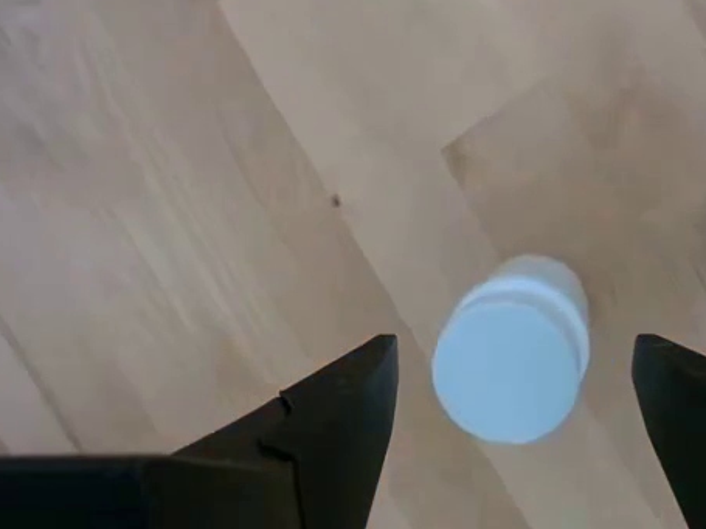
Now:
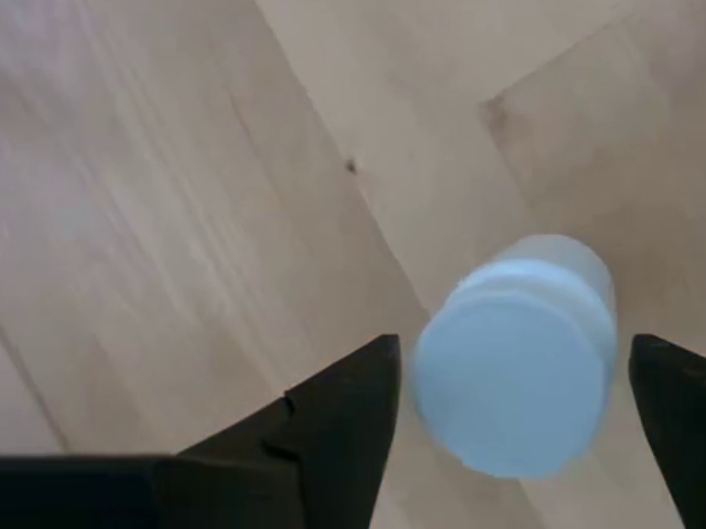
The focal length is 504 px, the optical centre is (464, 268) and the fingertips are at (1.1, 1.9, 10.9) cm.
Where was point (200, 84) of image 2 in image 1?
[206, 137]
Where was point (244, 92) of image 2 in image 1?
[243, 142]
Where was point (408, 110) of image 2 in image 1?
[382, 154]
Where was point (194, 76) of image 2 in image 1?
[201, 130]
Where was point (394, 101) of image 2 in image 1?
[371, 147]
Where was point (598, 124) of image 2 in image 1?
[537, 162]
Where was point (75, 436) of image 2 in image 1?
[87, 440]
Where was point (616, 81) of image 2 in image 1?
[548, 128]
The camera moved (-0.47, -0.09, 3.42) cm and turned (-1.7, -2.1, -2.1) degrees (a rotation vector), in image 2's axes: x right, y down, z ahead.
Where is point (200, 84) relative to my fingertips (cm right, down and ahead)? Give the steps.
In image 1: (206, 137)
Lens distortion: small
With the camera's turn undone = (206, 137) rotated by (1.7, 2.1, 2.1) degrees = (232, 114)
Disparity in x = 232 - 200 = 32 px
Pixels from centre = 232 - 464 = -232 px
Depth = (focal length * move right - pixels from centre * move ahead) / disparity = (504 * (-0.47) - (-232) * 3.42) / 32 = (-236.88 - (-793.44)) / 32 = 556.56 / 32 = 17.4 cm
Right of the camera = (x - centre x) * depth / focal length = (200 - 464) * 17.4 / 504 = -9.1 cm
Down from the camera = (y - centre y) * depth / focal length = (84 - 268) * 17.4 / 504 = -6.4 cm
From the fingertips = (right, down, depth) - fingertips = (-9.1, -6.4, 17.4) - (1.1, 1.9, 10.9) = (-10.2, -8.3, 6.5) cm
Between the fingers? no
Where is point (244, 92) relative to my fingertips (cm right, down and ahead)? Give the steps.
In image 1: (243, 142)
Lens distortion: small
With the camera's turn undone = (243, 142) rotated by (1.7, 2.1, 2.1) degrees = (268, 120)
Disparity in y = 120 - 92 = 28 px
Pixels from centre = 120 - 268 = -148 px
Depth = (focal length * move down - pixels from centre * move ahead) / disparity = (504 * (-0.09) - (-148) * 3.42) / 28 = (-45.36 - (-506.16)) / 28 = 460.8 / 28 = 16.5 cm
Right of the camera = (x - centre x) * depth / focal length = (244 - 464) * 16.5 / 504 = -7.2 cm
Down from the camera = (y - centre y) * depth / focal length = (92 - 268) * 16.5 / 504 = -5.8 cm
From the fingertips = (right, down, depth) - fingertips = (-7.2, -5.8, 16.5) - (1.1, 1.9, 10.9) = (-8.3, -7.7, 5.6) cm
Between the fingers? no
